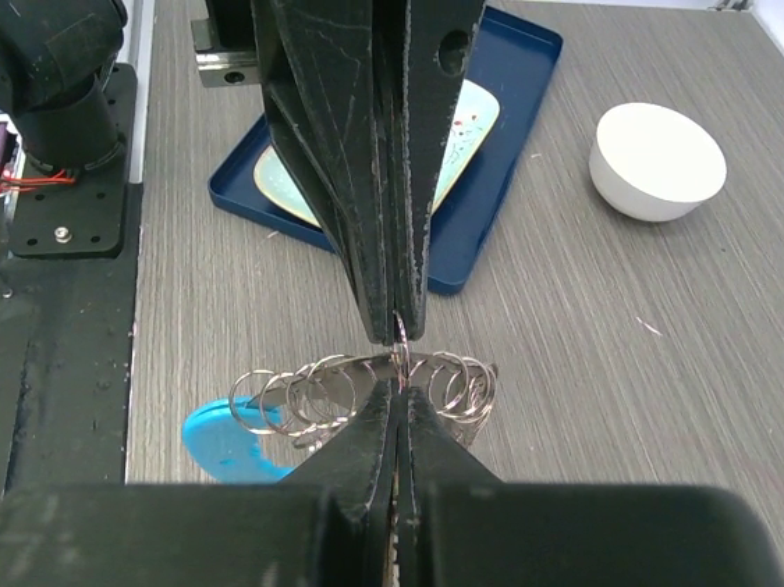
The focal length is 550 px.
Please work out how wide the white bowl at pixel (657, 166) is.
The white bowl at pixel (657, 166): about 10.7 cm.

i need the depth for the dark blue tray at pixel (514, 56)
Maybe 55.5 cm.

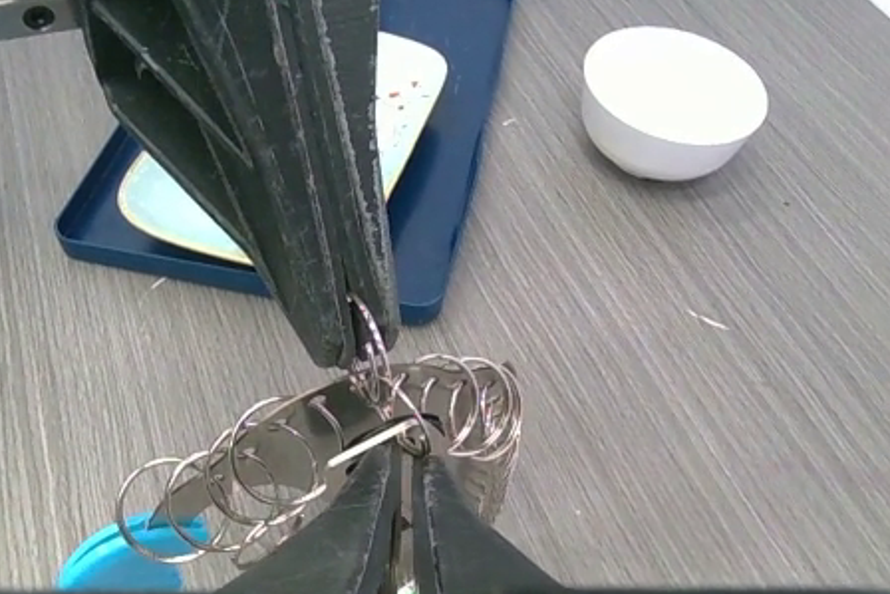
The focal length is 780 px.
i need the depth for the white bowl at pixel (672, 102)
Maybe 49.3 cm.

